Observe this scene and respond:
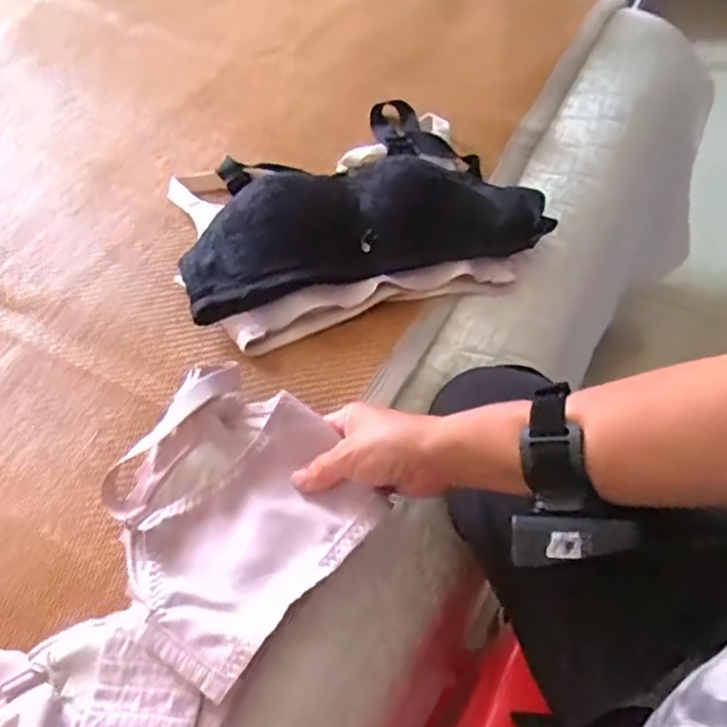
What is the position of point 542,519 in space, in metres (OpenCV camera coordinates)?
(0.104, 0.091, 0.377)

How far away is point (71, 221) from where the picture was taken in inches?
26.08

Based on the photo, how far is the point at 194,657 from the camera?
387 mm

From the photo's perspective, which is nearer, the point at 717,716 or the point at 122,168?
the point at 717,716

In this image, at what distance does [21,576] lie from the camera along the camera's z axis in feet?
1.51

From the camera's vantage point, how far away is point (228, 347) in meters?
0.56

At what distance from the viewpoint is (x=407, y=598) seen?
1.601ft

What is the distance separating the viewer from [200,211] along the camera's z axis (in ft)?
2.14

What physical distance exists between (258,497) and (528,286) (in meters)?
0.35

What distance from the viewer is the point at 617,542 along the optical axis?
36.6 cm

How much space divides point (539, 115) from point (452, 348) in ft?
1.12

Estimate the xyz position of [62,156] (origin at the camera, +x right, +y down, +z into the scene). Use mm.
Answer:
(-357, -247, 772)

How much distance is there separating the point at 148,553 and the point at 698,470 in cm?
34.3

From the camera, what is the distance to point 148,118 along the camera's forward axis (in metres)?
0.79

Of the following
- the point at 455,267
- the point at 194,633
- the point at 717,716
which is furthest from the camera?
the point at 455,267

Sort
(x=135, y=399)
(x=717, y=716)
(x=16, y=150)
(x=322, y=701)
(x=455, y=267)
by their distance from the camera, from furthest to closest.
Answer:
(x=16, y=150), (x=455, y=267), (x=135, y=399), (x=322, y=701), (x=717, y=716)

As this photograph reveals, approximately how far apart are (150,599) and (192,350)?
0.22 metres

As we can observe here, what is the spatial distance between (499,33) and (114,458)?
770mm

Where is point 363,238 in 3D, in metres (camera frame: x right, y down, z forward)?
(0.000, -0.115, 0.600)

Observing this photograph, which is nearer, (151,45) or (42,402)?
(42,402)

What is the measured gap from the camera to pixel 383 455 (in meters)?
0.41

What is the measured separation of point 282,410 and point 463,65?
0.62m
